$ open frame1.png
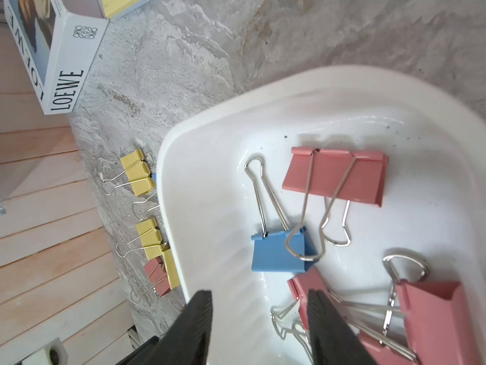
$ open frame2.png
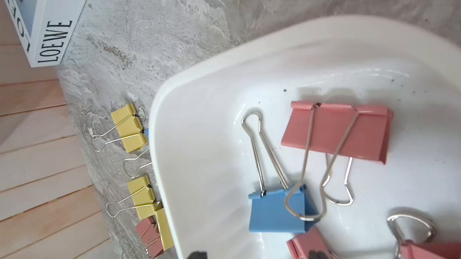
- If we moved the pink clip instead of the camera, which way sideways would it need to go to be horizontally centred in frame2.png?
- left
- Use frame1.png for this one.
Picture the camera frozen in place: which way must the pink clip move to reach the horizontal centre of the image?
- left
